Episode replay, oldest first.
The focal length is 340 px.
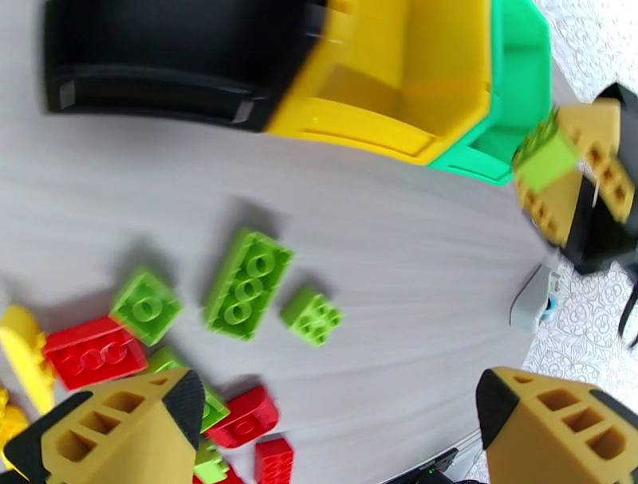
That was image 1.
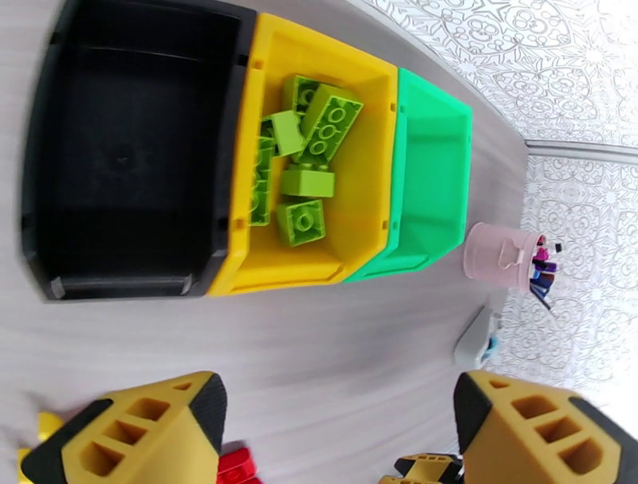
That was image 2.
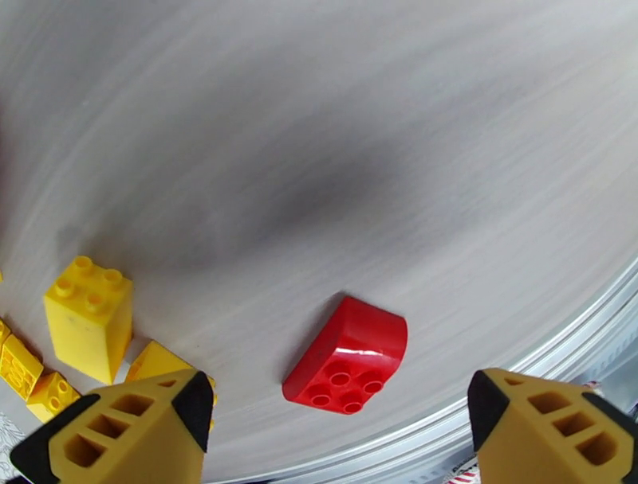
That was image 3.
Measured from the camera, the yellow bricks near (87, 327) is 9.2cm away.
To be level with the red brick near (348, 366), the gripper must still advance 3.0cm.
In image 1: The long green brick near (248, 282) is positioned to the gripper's left.
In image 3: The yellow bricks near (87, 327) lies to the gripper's left.
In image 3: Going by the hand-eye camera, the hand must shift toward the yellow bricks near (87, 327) up.
